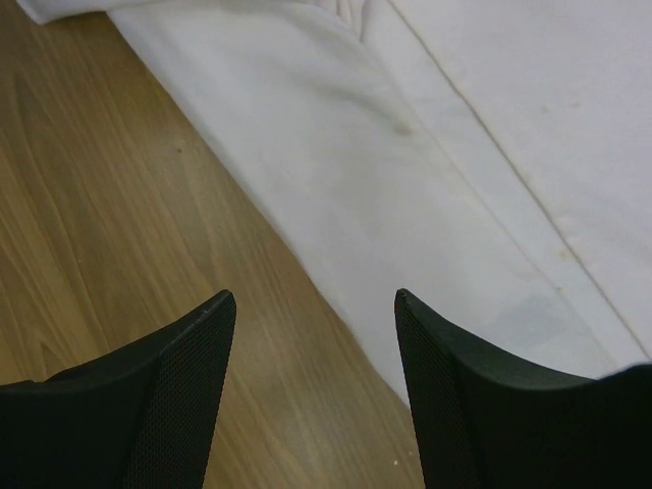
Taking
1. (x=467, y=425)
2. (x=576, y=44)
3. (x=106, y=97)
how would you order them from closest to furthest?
(x=467, y=425)
(x=576, y=44)
(x=106, y=97)

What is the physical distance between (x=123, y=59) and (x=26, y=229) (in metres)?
0.129

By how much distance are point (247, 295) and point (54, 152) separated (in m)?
0.158

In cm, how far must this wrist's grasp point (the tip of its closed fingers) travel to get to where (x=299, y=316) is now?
10.1

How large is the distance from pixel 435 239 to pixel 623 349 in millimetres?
125

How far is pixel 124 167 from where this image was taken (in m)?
0.253

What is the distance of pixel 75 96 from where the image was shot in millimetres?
253

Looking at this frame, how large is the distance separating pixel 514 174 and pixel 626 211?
0.211 ft

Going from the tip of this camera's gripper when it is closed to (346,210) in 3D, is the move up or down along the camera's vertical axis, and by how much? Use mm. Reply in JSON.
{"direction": "up", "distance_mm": 41}

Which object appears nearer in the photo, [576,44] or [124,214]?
[576,44]

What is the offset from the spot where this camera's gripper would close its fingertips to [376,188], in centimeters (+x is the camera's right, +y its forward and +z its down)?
(3.4, 8.6, -5.3)

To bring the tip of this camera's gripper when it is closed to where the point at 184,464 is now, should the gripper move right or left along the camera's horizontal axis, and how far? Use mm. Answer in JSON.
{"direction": "left", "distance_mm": 30}

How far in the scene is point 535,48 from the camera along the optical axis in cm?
22.0

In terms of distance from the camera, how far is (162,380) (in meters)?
0.087

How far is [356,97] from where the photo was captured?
0.232m

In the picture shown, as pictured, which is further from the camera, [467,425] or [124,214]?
[124,214]

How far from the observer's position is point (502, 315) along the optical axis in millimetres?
233

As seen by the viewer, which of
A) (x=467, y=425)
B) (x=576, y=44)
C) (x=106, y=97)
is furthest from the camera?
(x=106, y=97)

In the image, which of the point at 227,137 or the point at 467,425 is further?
the point at 227,137

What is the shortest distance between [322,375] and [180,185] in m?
0.147

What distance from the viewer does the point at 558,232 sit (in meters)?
0.227

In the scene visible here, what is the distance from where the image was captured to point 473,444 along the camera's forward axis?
71mm

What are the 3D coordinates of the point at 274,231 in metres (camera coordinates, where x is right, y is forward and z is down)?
(-0.033, 0.245, -0.009)

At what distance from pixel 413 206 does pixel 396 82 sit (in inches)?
2.84

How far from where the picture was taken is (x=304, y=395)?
0.250 meters

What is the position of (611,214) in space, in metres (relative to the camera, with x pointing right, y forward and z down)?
(0.159, 0.222, -0.018)

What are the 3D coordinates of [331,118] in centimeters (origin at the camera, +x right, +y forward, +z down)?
(0.2, 23.5, -7.5)
